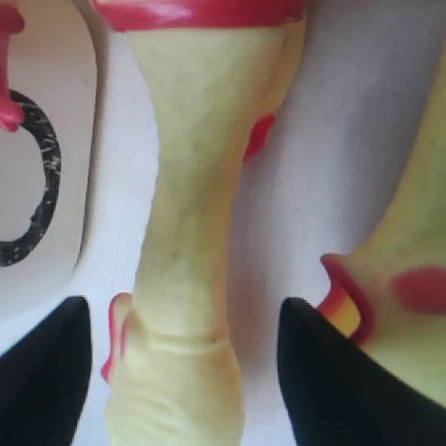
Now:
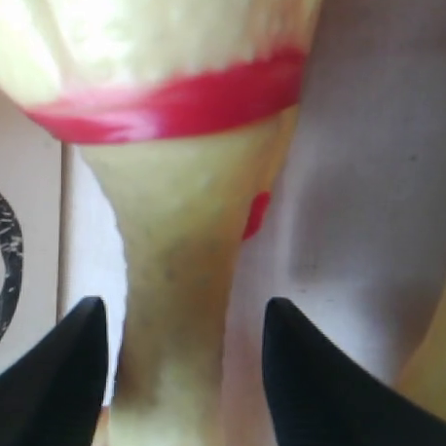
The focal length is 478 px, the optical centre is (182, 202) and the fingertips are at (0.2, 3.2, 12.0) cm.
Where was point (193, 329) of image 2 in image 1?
[210, 195]
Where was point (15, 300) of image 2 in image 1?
[51, 212]
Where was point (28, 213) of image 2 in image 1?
[66, 139]
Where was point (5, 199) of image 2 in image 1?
[49, 122]
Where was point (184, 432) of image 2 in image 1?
[196, 284]
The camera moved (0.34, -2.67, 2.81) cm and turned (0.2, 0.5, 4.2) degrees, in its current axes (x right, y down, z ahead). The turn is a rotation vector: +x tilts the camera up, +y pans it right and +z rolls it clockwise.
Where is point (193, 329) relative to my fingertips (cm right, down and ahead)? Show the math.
Same point in image 1: (210, 195)
Lens distortion: small
With the camera's turn undone = (210, 195) rotated by (-0.2, -0.5, -4.2) degrees = (205, 195)
Disparity in y = 195 − 329 = -134 px
Pixels from centre = 195 − 202 = -7 px
Depth = (focal length × move down − pixels from centre × move ahead) ÷ disparity = (478 × (-2.67) − (-7) × 2.81) ÷ (-134) = (-1276.26 − (-19.67)) ÷ (-134) = -1256.59 ÷ (-134) = 9.4 cm
Right of the camera = (x − centre x) × depth ÷ focal length = (193 − 182) × 9.4 ÷ 478 = 0.2 cm
Down from the camera = (y − centre y) × depth ÷ focal length = (329 − 202) × 9.4 ÷ 478 = 2.5 cm
Offset = (right, down, depth) − fingertips = (0.2, 2.5, 9.4) − (0.2, 3.2, 12.0) = (0.0, -0.7, -2.6) cm
Is that point where the fingertips would close? maybe
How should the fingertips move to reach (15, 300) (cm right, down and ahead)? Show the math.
Same point in image 1: (51, 212)
Lens distortion: small
With the camera's turn undone = (51, 212) rotated by (-0.2, -0.5, -4.2) degrees = (48, 223)
Disparity in y = 223 − 300 = -77 px
Pixels from centre = 223 − 202 = 21 px
Depth = (focal length × move down − pixels from centre × move ahead) ÷ disparity = (478 × (-2.67) − 21 × 2.81) ÷ (-77) = (-1276.26 − 59.01) ÷ (-77) = -1335.27 ÷ (-77) = 17.3 cm
Right of the camera = (x − centre x) × depth ÷ focal length = (15 − 182) × 17.3 ÷ 478 = -6.0 cm
Down from the camera = (y − centre y) × depth ÷ focal length = (300 − 202) × 17.3 ÷ 478 = 3.5 cm
Offset = (right, down, depth) − fingertips = (-6.0, 3.5, 17.3) − (0.2, 3.2, 12.0) = (-6.2, 0.3, 5.3) cm
Is that point where the fingertips would close? no
